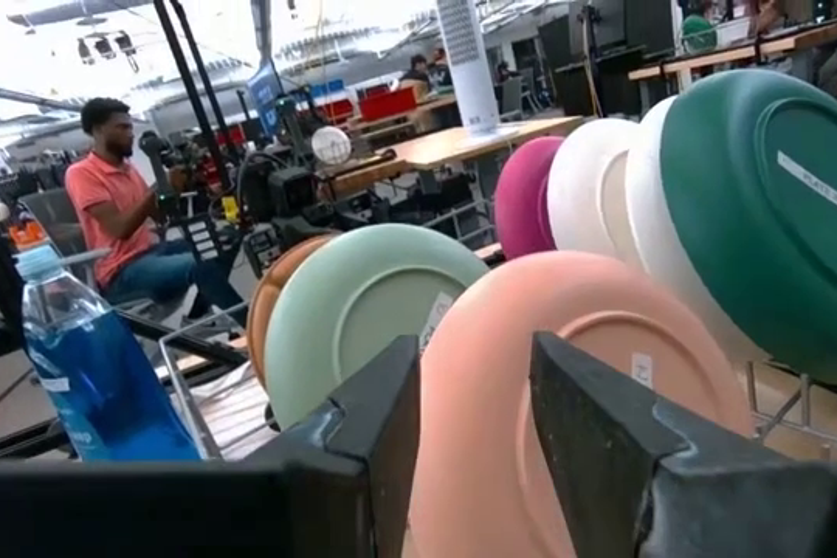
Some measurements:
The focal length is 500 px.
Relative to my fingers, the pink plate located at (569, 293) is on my right.
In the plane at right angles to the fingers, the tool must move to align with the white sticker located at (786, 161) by 21.8 cm to the right and 1.2 cm up.
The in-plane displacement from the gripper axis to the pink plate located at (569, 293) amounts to 5.1 cm to the right and 3.0 cm down.
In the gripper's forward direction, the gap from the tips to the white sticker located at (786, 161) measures 22.6 cm.
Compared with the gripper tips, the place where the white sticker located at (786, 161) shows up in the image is higher.
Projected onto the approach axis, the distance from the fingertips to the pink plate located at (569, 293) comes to 10.9 cm.
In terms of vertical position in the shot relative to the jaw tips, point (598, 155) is further up.
